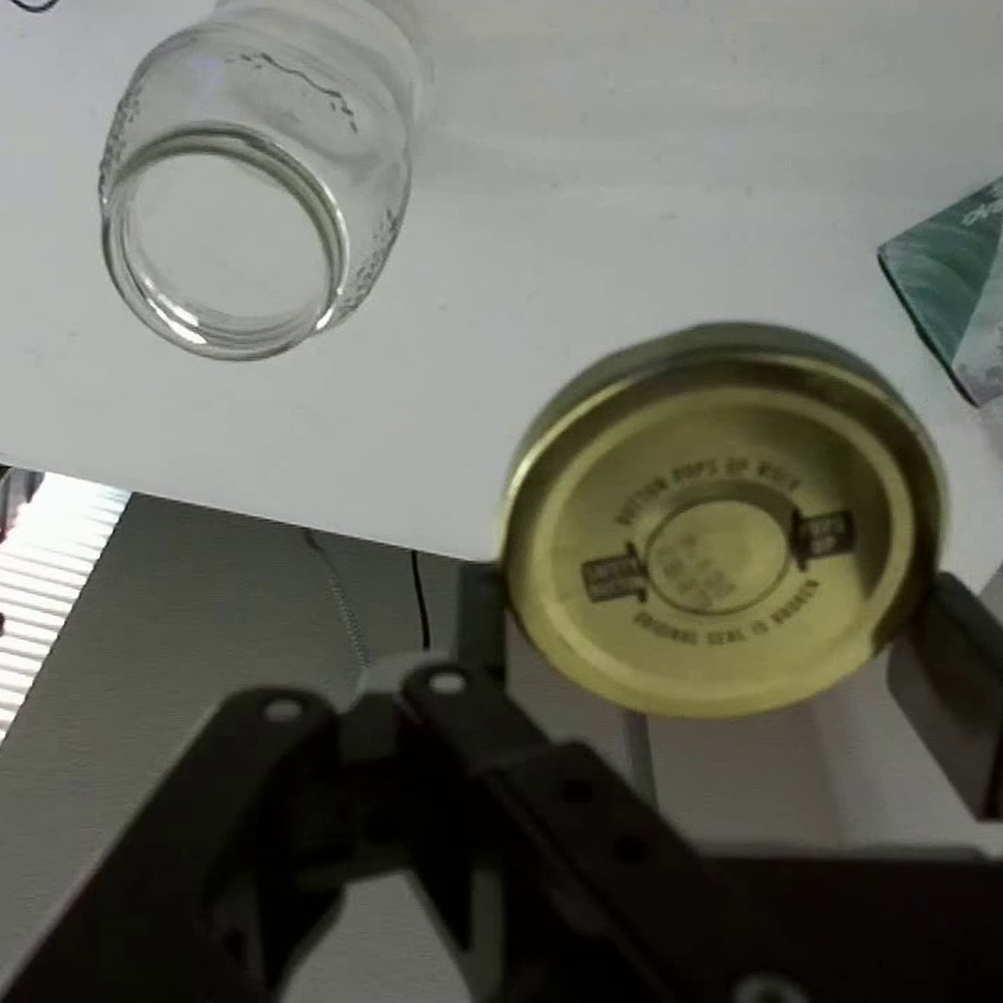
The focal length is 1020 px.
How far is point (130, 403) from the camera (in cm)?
48.8
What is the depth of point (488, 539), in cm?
54.2
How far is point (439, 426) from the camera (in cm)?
49.7
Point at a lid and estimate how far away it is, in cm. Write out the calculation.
Position in the image: (720, 530)
Opposite edges: (504, 532), (934, 532)
Apparent size = 934 - 504 = 430 px
Real size ~ 6.3 cm
Depth = focal length * real size / apparent size = 1020 * 6.3 / 430 = 14.9 cm
